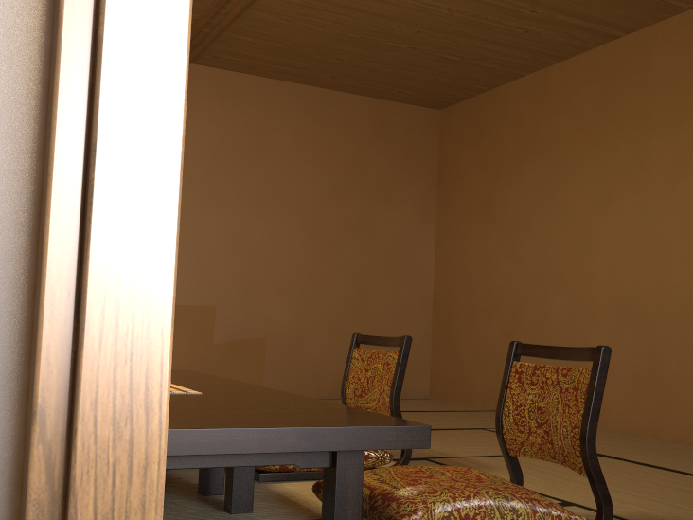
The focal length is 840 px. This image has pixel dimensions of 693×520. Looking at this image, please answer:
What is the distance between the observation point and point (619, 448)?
4328mm

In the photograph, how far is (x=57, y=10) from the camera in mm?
238

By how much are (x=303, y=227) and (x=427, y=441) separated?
4949 millimetres

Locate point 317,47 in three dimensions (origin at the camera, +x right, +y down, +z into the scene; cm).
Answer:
(-20, -147, 587)

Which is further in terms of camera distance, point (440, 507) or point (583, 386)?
point (583, 386)

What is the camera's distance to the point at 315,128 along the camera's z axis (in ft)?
22.3

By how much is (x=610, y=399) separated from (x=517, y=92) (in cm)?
245

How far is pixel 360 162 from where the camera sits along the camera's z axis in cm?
695

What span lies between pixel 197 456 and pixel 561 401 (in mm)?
1145

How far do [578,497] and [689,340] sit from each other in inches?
82.0

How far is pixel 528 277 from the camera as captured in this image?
6.01 meters

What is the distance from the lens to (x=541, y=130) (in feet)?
19.8

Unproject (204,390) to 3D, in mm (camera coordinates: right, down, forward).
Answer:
(-425, 393, 2529)

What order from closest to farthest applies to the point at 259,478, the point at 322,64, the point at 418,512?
the point at 418,512, the point at 259,478, the point at 322,64

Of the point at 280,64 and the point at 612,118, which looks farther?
the point at 280,64

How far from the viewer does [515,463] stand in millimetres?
2644

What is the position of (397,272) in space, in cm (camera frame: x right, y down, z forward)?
(43, 10, 705)

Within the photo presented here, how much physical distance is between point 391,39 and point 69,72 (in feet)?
18.3

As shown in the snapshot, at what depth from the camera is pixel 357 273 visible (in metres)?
6.89

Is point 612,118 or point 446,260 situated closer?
point 612,118

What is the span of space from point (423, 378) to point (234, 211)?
214 cm

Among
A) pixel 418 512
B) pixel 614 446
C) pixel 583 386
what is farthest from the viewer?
pixel 614 446

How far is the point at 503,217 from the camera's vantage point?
636 cm
